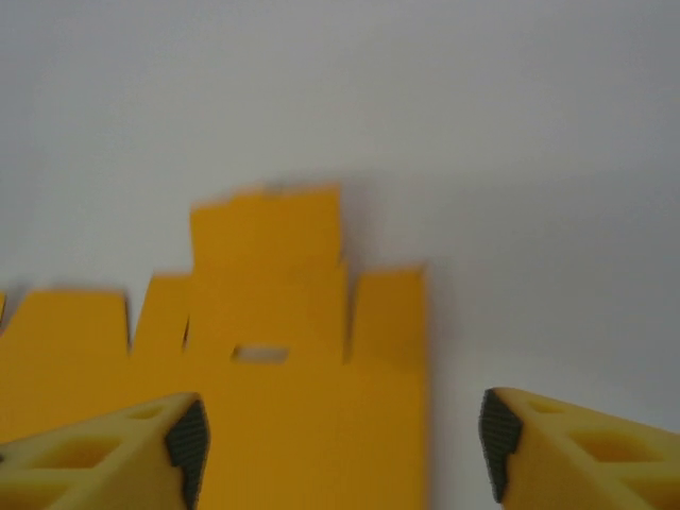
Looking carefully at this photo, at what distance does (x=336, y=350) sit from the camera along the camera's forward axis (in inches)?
8.16

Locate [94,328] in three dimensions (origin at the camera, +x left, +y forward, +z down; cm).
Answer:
(15.3, 25.3, 4.6)

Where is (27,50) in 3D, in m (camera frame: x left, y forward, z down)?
(0.301, 0.393, -0.195)

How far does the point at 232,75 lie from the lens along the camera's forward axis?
0.982 feet

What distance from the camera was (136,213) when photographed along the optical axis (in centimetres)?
28.1

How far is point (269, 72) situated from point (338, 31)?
2.18 inches

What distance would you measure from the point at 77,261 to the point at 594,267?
0.311m

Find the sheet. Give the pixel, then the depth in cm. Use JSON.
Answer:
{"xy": [278, 278], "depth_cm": 22.1}

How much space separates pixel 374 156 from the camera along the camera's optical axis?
241mm

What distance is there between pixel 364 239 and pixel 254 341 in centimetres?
8.1

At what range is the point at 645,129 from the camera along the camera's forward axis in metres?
0.202

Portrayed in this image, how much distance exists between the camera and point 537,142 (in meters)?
0.216

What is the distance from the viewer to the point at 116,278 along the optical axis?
26.7 centimetres

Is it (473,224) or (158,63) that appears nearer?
(473,224)

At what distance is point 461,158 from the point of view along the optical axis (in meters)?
0.225

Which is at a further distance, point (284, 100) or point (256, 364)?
point (284, 100)

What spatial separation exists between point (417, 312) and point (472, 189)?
7.2 centimetres
